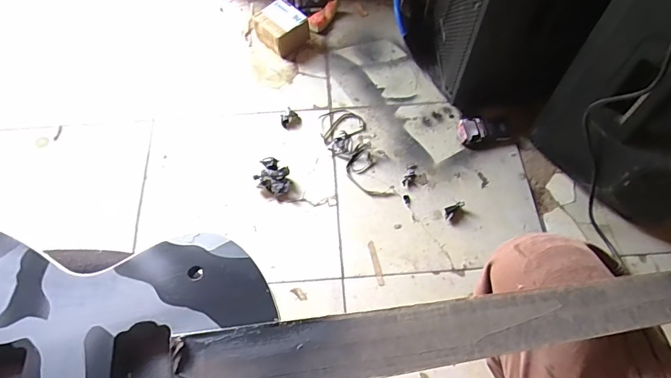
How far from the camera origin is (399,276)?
2.615 feet

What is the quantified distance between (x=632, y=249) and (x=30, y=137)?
1.272 m

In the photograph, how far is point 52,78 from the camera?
3.431ft

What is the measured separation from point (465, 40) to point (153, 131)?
0.679m

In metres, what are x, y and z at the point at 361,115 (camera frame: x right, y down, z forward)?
(0.058, -0.163, 0.964)

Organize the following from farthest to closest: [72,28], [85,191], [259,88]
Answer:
[72,28] > [259,88] > [85,191]

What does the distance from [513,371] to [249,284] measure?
0.904 feet

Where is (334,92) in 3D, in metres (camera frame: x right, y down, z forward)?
(-0.002, -0.222, 1.004)

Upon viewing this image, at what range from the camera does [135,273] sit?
1.152 feet

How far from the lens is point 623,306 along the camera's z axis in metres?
0.357

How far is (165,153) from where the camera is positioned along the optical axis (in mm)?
929

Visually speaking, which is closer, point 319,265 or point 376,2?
point 319,265

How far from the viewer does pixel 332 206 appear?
2.836ft

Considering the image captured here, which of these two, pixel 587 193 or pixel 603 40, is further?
pixel 587 193

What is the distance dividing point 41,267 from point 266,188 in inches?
21.16

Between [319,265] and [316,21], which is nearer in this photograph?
[319,265]

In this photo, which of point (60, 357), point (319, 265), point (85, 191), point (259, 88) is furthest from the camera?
point (259, 88)

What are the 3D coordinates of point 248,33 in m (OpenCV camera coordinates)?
(-0.217, -0.385, 1.093)

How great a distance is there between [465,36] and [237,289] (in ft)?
2.265

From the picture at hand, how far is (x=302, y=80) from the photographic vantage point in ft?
3.361

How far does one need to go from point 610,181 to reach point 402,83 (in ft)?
1.569

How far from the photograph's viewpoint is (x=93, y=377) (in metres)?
0.307

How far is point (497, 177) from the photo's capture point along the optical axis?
88.4 centimetres
